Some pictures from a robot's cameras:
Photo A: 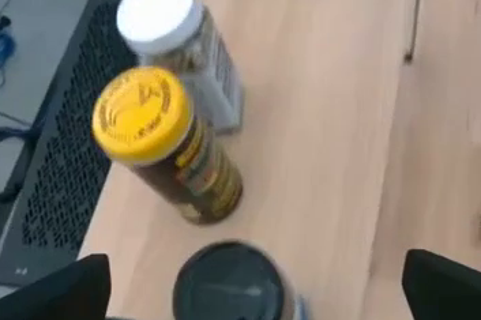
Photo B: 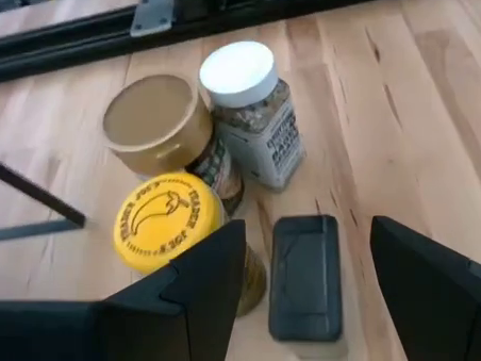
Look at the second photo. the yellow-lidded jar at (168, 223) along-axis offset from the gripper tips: 0.036 metres
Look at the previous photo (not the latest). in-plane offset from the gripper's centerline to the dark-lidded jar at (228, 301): Left 0.009 metres, then down 0.038 metres
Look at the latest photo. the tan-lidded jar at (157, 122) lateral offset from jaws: Left 0.078 metres
